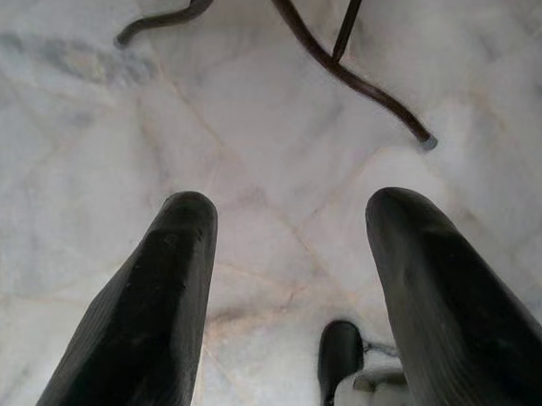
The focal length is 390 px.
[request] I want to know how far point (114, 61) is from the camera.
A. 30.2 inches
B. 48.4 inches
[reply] A
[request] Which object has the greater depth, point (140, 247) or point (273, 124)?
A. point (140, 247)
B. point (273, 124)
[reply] B
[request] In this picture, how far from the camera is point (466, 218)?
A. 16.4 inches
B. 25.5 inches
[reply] B
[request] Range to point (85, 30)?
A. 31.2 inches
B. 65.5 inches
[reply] A
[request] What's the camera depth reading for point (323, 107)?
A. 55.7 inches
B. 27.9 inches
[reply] B
